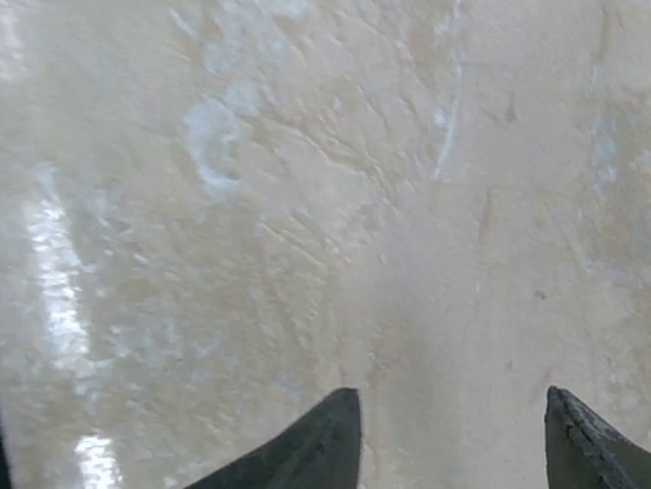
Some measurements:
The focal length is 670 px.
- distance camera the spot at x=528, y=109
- 253 mm
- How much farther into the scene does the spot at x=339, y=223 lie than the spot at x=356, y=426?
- 119 mm
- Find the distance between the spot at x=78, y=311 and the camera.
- 246 mm
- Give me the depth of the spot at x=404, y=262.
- 250 mm
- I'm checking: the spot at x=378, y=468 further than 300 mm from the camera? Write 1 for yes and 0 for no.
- 0
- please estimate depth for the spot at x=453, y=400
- 249 mm
